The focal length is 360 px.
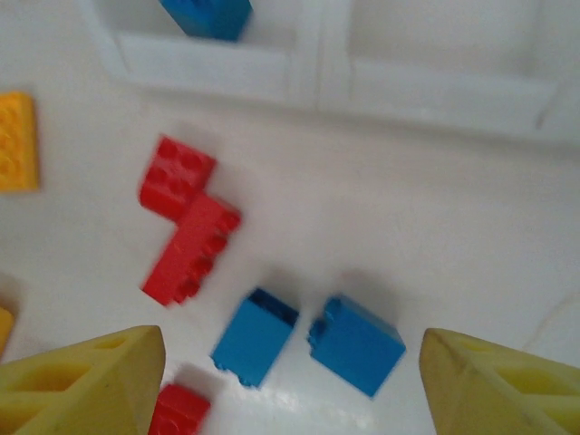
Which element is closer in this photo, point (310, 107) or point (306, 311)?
point (310, 107)

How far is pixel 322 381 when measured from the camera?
21.1cm

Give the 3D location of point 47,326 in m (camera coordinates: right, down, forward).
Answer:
(-0.162, 0.073, 0.237)

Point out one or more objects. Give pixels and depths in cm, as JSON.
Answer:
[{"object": "tray", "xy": [362, 87], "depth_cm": 16.9}]

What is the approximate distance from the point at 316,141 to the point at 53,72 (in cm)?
18.4

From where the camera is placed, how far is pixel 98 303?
0.232 meters

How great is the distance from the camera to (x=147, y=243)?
0.746 feet

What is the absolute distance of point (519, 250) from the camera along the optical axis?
19.6cm

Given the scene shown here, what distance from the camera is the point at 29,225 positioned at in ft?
0.785

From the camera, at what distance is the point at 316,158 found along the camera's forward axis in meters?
0.212

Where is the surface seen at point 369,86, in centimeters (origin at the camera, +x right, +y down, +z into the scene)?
(3.8, -6.2, 16.8)

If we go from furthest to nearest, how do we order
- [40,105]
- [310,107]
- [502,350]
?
[40,105] > [310,107] > [502,350]

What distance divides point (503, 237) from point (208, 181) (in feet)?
0.571

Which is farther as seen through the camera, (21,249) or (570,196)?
(21,249)

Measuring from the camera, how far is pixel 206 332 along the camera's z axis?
221 mm

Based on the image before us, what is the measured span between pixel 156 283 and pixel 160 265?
1.0cm

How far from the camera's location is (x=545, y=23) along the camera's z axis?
18.9 centimetres

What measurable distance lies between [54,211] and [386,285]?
220mm
